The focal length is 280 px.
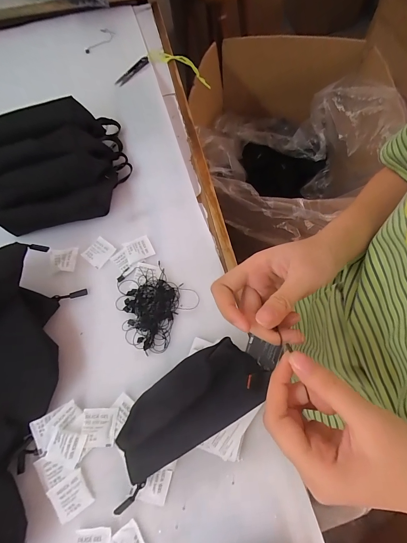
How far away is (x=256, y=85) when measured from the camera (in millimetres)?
1039

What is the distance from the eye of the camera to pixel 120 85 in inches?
21.76

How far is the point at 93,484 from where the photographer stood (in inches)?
14.19

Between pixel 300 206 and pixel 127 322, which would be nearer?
pixel 127 322

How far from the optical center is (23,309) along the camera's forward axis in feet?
1.313

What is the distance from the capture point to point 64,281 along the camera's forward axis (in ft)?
1.457

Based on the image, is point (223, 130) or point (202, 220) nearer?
point (202, 220)

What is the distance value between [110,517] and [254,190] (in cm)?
59.8

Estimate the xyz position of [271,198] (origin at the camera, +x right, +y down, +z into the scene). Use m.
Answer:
(0.162, -0.175, 0.632)

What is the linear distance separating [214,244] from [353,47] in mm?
1270

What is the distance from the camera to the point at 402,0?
0.937 m

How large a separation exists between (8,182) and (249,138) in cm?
76.4

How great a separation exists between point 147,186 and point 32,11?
1.756ft

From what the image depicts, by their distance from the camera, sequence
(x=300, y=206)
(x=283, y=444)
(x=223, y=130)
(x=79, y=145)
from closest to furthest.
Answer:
(x=283, y=444), (x=79, y=145), (x=300, y=206), (x=223, y=130)

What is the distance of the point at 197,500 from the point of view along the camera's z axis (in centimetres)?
33.8

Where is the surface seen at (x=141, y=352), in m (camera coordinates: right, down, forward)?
(-0.081, 0.105, 0.397)

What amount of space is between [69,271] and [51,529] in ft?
0.991

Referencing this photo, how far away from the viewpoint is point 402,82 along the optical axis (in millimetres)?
1187

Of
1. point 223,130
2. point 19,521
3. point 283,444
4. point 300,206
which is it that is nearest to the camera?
point 283,444

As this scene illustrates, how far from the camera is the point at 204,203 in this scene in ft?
1.538

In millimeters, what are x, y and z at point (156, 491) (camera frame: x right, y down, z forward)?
(-50, 245, 344)

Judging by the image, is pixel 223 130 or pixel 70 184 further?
pixel 223 130

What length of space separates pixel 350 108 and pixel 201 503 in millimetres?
997
